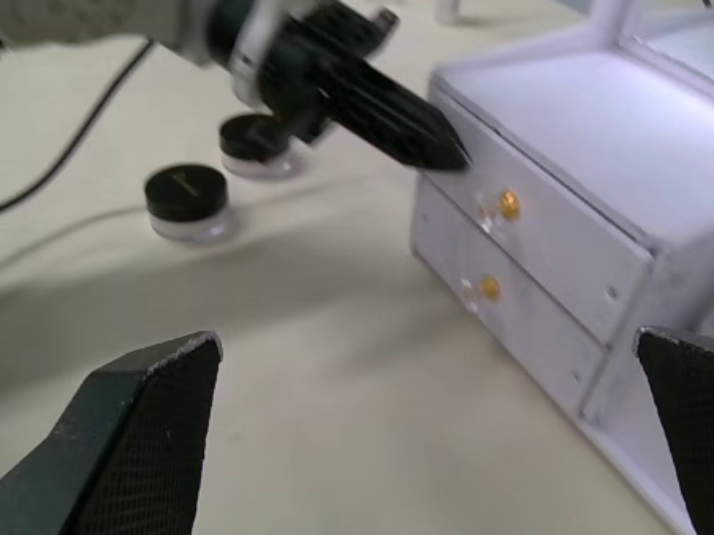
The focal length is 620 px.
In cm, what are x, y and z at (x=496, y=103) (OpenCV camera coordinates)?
(6.5, -7.7, 29.5)

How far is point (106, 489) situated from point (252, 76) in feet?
0.849

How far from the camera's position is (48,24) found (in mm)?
281

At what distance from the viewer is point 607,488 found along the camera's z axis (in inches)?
11.04

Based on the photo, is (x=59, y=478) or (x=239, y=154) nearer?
(x=59, y=478)

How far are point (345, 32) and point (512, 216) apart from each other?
0.119m

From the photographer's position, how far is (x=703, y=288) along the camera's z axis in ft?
0.795

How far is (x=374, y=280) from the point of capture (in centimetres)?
38.0

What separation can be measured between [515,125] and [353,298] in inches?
5.57

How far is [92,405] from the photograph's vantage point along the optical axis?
2.67 inches

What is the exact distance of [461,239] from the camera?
13.20 inches

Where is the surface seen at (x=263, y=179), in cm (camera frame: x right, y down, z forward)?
(-6.9, -6.4, 46.3)

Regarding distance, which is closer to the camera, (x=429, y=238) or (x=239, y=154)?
(x=429, y=238)

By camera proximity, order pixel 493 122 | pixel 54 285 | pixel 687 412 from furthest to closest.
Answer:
pixel 54 285
pixel 493 122
pixel 687 412

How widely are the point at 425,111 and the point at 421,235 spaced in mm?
91

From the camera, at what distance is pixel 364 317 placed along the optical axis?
0.357 m

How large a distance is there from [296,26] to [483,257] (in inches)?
5.63

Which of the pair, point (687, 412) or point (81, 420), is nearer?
point (81, 420)

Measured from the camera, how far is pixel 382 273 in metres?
0.387

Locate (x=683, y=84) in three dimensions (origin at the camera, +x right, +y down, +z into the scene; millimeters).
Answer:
(175, -98, 331)

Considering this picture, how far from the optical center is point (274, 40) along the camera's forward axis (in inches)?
11.25

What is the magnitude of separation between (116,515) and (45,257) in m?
0.363

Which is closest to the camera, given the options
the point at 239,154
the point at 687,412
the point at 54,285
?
the point at 687,412
